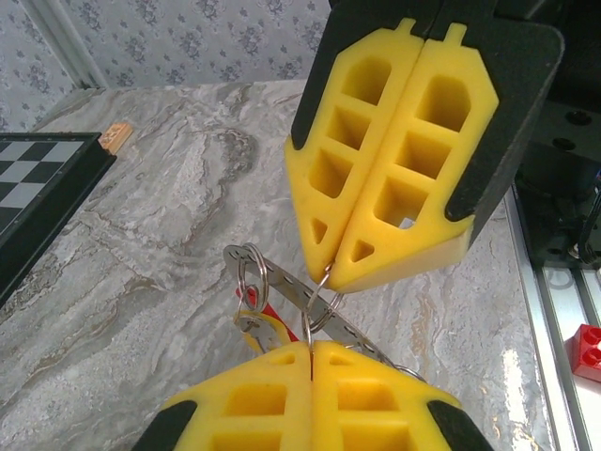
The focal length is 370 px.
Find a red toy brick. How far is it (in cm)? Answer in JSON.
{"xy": [580, 359], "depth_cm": 25.2}
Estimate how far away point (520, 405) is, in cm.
25.4
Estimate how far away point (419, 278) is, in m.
0.329
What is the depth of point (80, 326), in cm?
34.6
